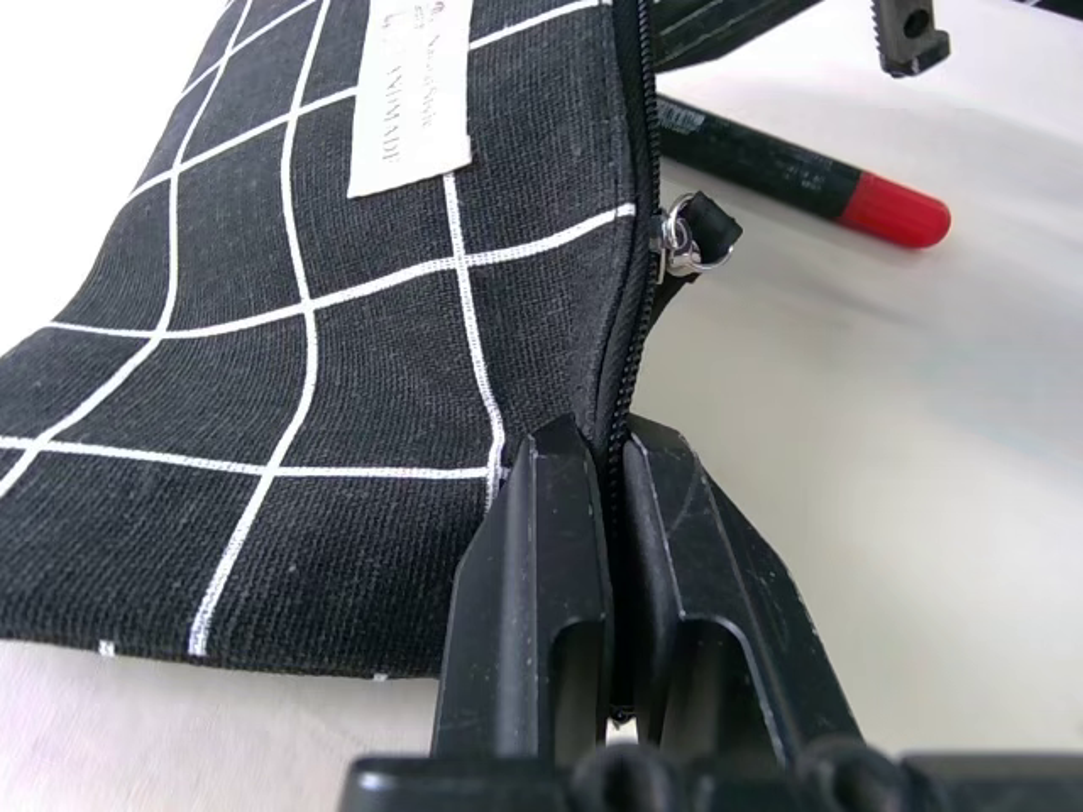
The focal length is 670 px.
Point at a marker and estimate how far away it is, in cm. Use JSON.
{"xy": [818, 185], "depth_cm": 21.9}
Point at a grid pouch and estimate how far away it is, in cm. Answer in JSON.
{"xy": [264, 427], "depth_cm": 12.3}
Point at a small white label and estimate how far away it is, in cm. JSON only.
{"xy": [412, 136], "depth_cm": 13.7}
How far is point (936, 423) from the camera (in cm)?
16.3
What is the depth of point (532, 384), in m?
0.110
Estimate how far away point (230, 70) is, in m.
0.188
